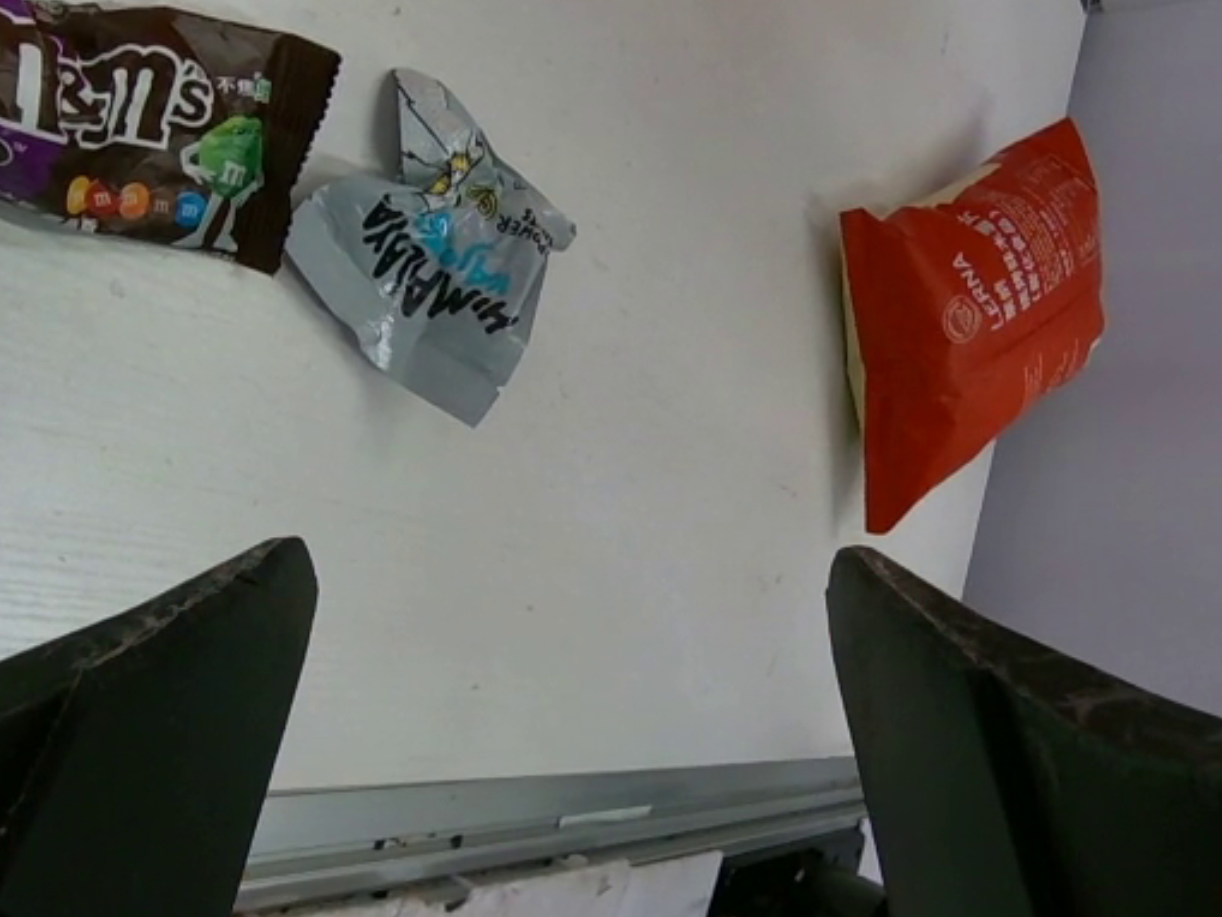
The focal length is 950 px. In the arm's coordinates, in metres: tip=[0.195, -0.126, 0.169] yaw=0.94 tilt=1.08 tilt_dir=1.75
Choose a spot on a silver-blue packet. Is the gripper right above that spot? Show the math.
Silver-blue packet: pixel (428, 258)
Spot straight below the gripper: (109, 449)
Gap right in the picture ≈ 0.092 m
Gap up in the picture ≈ 0.049 m
Picture right, in the arm's axes = (cos(yaw), sin(yaw)) = (cos(0.94), sin(0.94)) = (0.590, 0.808)
Picture up, in the arm's axes = (-sin(yaw), cos(yaw)) = (-0.808, 0.590)
Move = gap right × picture right + gap up × picture up = 0.092 × (0.590, 0.808) + 0.049 × (-0.808, 0.590) = (0.015, 0.103) m
Goal = tip + move = (0.195, -0.126) + (0.015, 0.103) = (0.210, -0.023) m
Length of the move = √(0.015² + 0.103²) = 0.104 m
Lined up (within 0.02 m)? 0.104 ≥ 0.02, so no
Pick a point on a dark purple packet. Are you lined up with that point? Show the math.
Dark purple packet: pixel (162, 126)
Spot straight below the gripper: (109, 449)
Gap right in the picture ≈ 0.010 m
Gap up in the picture ≈ 0.079 m
Picture right, in the arm's axes = (cos(yaw), sin(yaw)) = (cos(0.94), sin(0.94)) = (0.590, 0.808)
Picture up, in the arm's axes = (-sin(yaw), cos(yaw)) = (-0.808, 0.590)
Move = gap right × picture right + gap up × picture up = 0.010 × (0.590, 0.808) + 0.079 × (-0.808, 0.590) = (-0.058, 0.055) m
Goal = tip + move = (0.195, -0.126) + (-0.058, 0.055) = (0.137, -0.071) m
Length of the move = √((-0.058)² + 0.055²) = 0.080 m
Lined up (within 0.02 m)? 0.080 ≥ 0.02, so no
